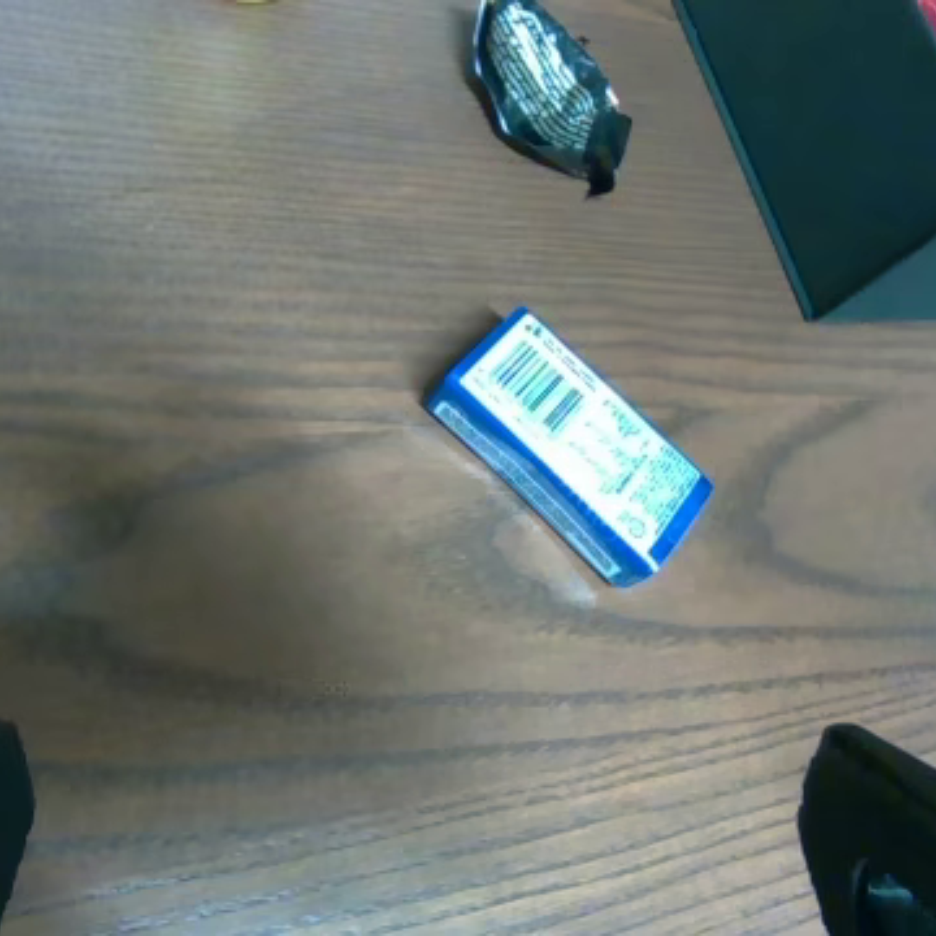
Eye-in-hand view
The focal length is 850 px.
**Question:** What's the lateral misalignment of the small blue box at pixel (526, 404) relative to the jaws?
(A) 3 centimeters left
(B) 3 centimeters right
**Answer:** (B)

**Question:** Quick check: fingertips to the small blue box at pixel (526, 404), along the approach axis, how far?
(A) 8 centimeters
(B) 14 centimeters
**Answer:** (B)

